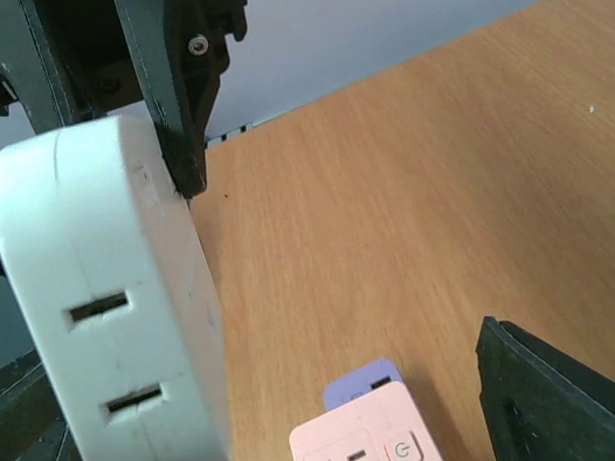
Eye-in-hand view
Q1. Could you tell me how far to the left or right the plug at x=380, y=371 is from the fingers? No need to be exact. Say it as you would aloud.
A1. five centimetres right

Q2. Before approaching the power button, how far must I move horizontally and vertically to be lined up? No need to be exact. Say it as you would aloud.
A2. four centimetres right, eleven centimetres down

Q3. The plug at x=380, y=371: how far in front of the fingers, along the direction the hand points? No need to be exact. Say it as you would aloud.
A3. thirteen centimetres

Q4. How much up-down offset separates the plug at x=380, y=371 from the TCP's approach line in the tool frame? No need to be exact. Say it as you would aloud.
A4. fifteen centimetres down

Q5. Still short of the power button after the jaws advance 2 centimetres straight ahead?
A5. yes

